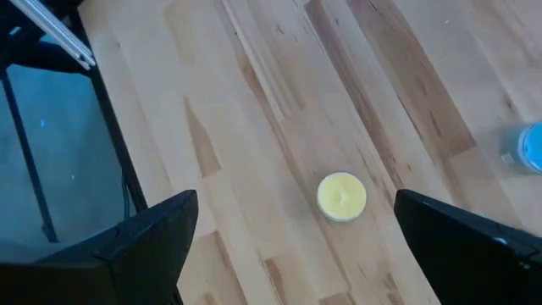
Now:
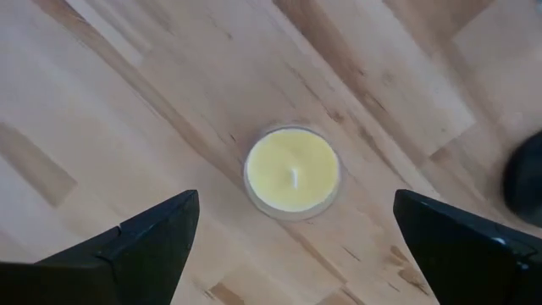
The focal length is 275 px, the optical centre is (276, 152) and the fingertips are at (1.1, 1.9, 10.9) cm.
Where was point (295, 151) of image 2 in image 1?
[345, 185]
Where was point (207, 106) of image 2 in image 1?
[307, 152]
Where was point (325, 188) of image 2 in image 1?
[355, 210]
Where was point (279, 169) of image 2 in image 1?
[335, 192]
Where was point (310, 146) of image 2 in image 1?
[354, 184]
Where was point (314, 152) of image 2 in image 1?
[355, 188]
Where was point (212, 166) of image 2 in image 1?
[296, 184]
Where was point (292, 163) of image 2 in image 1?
[342, 191]
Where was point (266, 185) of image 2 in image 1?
[326, 198]
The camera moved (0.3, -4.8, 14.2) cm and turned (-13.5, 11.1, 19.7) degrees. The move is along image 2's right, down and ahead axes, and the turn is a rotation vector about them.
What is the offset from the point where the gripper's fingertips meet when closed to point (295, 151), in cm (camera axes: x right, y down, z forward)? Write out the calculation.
In image 1: (345, 185)
Lens distortion: small
With the camera's turn undone = (345, 185) rotated by (13.5, -11.1, -19.7) degrees = (287, 105)
Parallax in y = 105 - 151 = -46 px
Pixels from centre = 105 - 152 = -47 px
Depth = (focal length · move down - pixels from centre · move ahead) / parallax = (275 · (-4.8) - (-47) · 14.2) / (-46) = (-1320 - (-667.4)) / (-46) = -652.6 / (-46) = 14.2 cm
Right of the camera = (x - centre x) · depth / focal length = (295 - 276) · 14.2 / 275 = 1.0 cm
Down from the camera = (y - centre y) · depth / focal length = (151 - 152) · 14.2 / 275 = -0.1 cm
From the fingertips = (right, down, depth) - fingertips = (1.0, -0.1, 14.2) - (1.1, 1.9, 10.9) = (-0.1, -2.0, 3.3) cm
Between the fingers? no
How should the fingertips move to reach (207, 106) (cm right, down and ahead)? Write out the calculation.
In image 1: (307, 152)
Lens distortion: small
With the camera's turn undone = (307, 152) rotated by (13.5, -11.1, -19.7) degrees = (241, 86)
Parallax in x = 241 - 207 = 34 px
Pixels from centre = 241 - 276 = -35 px
Depth = (focal length · move right - pixels from centre · move ahead) / parallax = (275 · 0.3 - (-35) · 14.2) / 34 = (82.5 - (-497)) / 34 = 579.5 / 34 = 17.0 cm
Right of the camera = (x - centre x) · depth / focal length = (207 - 276) · 17.0 / 275 = -4.3 cm
Down from the camera = (y - centre y) · depth / focal length = (106 - 152) · 17.0 / 275 = -2.8 cm
From the fingertips = (right, down, depth) - fingertips = (-4.3, -2.8, 17.0) - (1.1, 1.9, 10.9) = (-5.4, -4.7, 6.1) cm
Between the fingers? no
